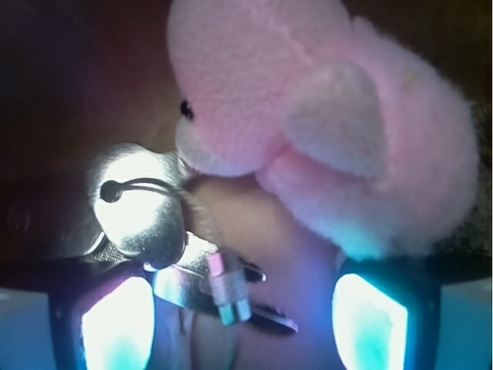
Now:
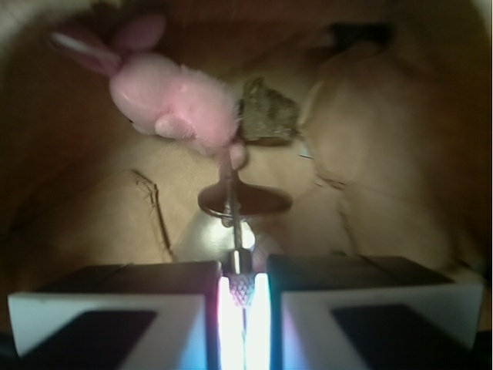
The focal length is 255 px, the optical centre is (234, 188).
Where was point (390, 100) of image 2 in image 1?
out of view
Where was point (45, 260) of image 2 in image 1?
out of view
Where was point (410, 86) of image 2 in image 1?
out of view
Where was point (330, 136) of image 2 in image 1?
out of view
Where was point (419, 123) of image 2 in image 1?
out of view
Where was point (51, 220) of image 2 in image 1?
out of view
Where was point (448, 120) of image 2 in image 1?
out of view
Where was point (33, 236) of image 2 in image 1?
out of view
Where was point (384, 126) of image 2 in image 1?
out of view
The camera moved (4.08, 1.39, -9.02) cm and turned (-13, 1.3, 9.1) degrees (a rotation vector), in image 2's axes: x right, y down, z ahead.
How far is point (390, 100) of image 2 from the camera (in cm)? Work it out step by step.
Match in image 1: out of view, so can't triangulate
Depth by eye ≈ 14.5 cm
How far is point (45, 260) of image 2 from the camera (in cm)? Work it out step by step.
Match in image 1: out of view, so can't triangulate
Depth by eye ≈ 15.6 cm
